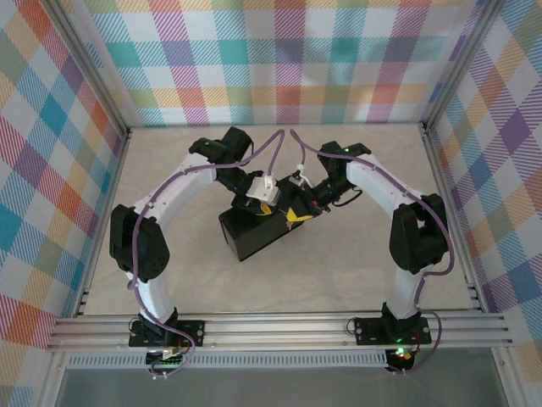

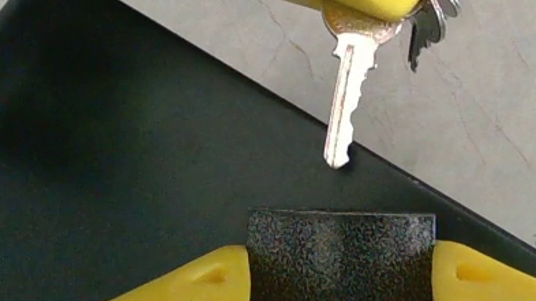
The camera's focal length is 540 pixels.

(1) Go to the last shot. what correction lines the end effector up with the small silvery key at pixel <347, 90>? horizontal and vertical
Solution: 0.1 cm to the right, then 2.5 cm up
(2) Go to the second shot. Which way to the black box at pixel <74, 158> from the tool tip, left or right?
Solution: Left
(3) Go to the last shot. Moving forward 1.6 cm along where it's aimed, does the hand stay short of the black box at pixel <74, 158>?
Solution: Yes
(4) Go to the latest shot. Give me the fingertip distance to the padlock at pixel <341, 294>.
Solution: 0.9 cm
